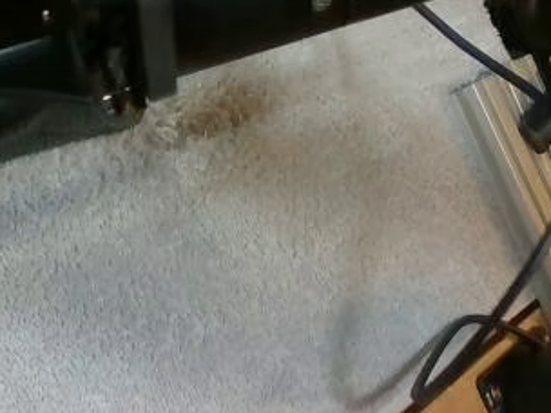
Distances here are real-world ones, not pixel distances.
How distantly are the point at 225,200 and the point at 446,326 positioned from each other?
0.150m

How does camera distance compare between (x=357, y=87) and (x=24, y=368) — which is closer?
(x=24, y=368)

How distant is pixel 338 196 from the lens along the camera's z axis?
20.69 inches

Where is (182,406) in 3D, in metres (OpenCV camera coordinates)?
(-0.036, 0.076, 0.419)

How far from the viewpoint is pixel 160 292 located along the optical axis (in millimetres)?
428

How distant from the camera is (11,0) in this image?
0.263 metres

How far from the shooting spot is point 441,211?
1.913 ft

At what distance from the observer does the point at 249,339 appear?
455 mm

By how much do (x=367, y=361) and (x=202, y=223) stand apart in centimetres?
10.7

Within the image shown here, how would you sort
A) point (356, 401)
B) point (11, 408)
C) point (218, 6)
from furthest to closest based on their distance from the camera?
point (356, 401), point (11, 408), point (218, 6)

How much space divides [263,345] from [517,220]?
0.218 meters

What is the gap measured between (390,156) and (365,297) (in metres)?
0.085

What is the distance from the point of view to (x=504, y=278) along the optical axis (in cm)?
60.6

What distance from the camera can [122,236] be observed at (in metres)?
0.422

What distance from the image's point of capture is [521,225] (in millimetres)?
620

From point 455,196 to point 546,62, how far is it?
0.436 ft

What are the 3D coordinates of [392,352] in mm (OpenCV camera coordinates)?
(54, 68, 519)

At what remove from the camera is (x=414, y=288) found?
54.5cm

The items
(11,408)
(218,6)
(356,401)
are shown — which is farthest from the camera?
(356,401)

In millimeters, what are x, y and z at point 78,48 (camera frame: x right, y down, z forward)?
(-48, -39, 266)

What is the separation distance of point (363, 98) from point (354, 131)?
23mm

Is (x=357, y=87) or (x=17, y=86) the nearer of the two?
(x=17, y=86)

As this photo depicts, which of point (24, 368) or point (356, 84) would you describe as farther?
point (356, 84)
